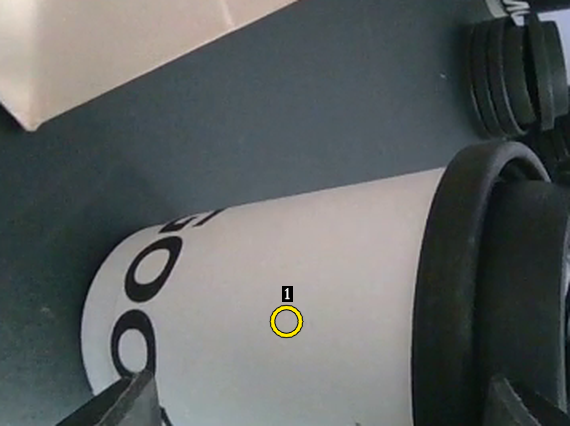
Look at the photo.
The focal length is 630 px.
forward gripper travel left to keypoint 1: 2.4 centimetres
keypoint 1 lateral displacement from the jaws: left 0.7 centimetres
